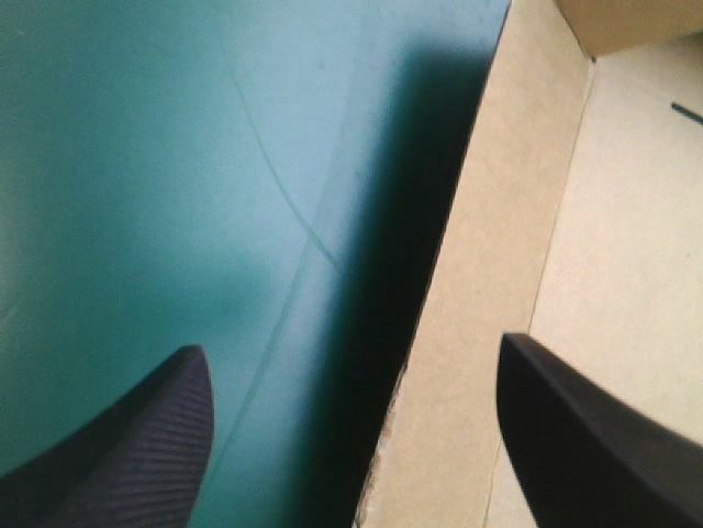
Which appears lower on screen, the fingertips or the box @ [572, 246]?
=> The fingertips
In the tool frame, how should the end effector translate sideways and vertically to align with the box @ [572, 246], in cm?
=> Right 12.8 centimetres; down 4.3 centimetres
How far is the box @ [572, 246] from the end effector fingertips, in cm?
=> About 23.0 centimetres
